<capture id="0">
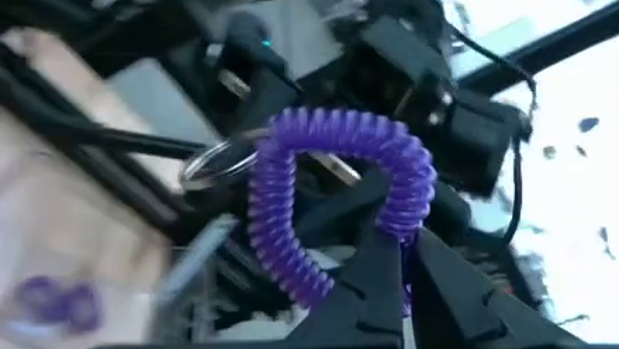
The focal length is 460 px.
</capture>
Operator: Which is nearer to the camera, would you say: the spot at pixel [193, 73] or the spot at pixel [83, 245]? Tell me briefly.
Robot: Looks like the spot at pixel [83, 245].
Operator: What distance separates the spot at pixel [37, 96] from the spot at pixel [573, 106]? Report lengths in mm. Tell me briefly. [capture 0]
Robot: 3467 millimetres
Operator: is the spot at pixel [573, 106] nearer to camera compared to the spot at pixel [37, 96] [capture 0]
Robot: no
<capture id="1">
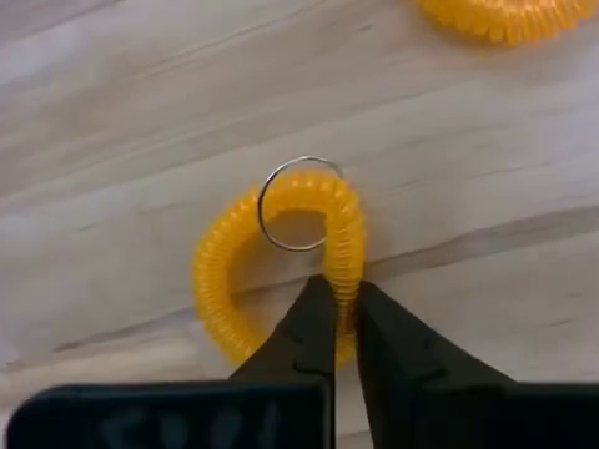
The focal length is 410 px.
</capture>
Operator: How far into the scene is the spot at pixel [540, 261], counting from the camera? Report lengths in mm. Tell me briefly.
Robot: Somewhere near 116 millimetres.
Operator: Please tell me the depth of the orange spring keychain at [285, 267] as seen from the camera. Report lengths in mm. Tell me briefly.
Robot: Close to 125 millimetres.
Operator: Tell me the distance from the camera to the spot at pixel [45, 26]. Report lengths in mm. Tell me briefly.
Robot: Approximately 130 millimetres.
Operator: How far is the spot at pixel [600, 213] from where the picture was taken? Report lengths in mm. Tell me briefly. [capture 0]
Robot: Looks like 3159 millimetres.
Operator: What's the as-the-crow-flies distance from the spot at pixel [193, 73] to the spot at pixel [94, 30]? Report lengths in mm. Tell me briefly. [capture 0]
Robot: roughly 195 millimetres
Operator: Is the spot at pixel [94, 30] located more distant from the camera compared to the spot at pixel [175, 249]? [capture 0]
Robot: yes
